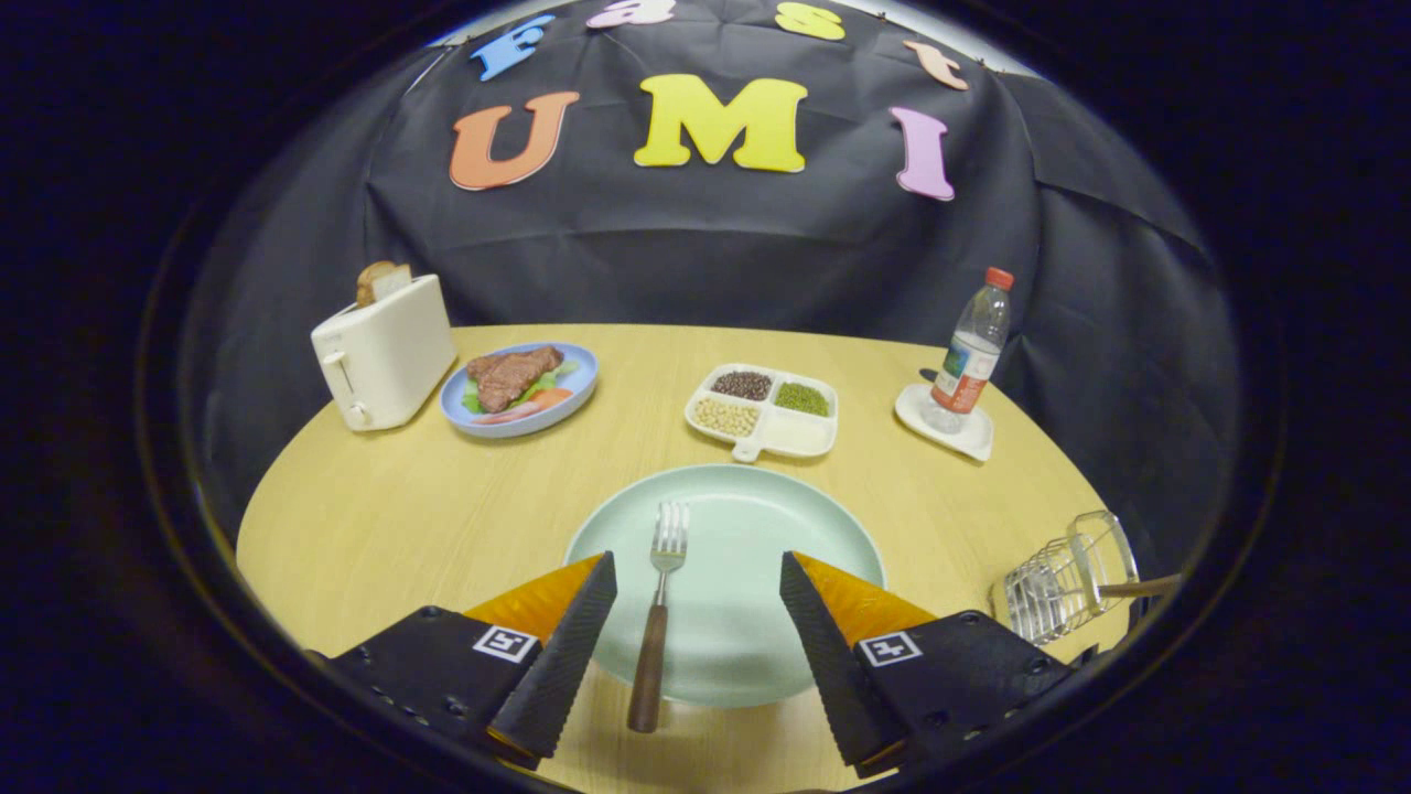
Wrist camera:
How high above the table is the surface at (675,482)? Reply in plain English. Measured up from the table, the surface at (675,482) is at 24 mm.
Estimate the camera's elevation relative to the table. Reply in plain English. The lens's height over the table is 231 mm.
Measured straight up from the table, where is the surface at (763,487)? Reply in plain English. Relative to the table, the height of the surface at (763,487) is 19 mm.
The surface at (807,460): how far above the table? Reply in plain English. Measured up from the table, the surface at (807,460) is at 0 mm.
